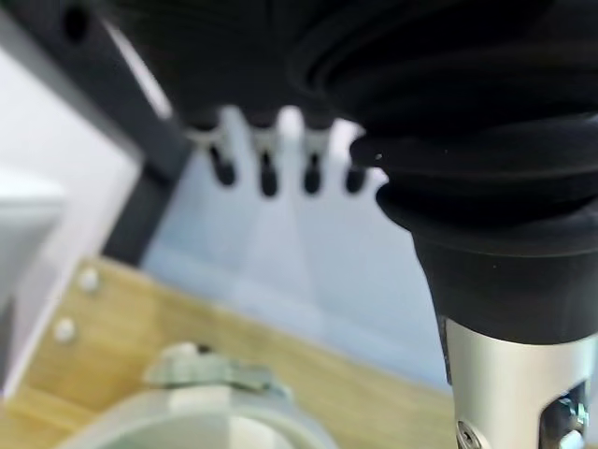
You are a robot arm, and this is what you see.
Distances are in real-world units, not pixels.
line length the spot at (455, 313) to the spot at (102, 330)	21.2 centimeters.
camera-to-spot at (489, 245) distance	6.2 centimeters.
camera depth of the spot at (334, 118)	11.1 centimeters.
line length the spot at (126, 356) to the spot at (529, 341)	21.8 centimeters.
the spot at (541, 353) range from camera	7.9 centimeters.
